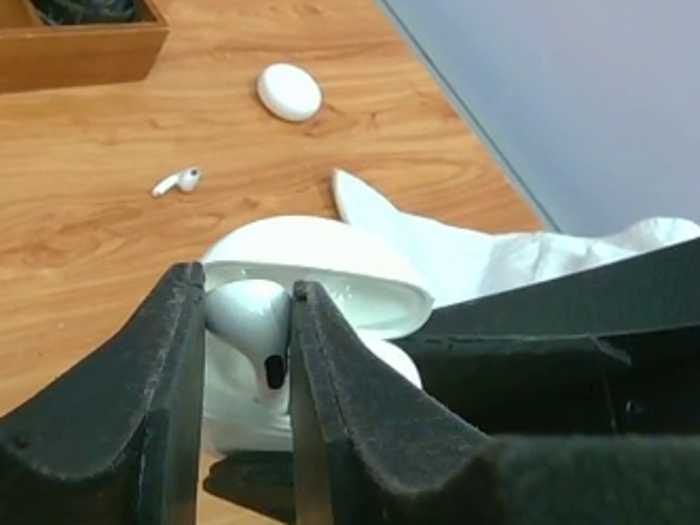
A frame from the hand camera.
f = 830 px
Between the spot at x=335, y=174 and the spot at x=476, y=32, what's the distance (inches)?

approx. 12.9in

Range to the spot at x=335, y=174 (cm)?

approx. 57.2cm

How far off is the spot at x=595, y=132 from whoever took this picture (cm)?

approx. 75.7cm

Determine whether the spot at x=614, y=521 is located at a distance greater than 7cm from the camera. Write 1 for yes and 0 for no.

0

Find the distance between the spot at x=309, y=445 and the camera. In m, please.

approx. 0.092m

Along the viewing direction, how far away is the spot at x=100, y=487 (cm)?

approx. 5.1cm

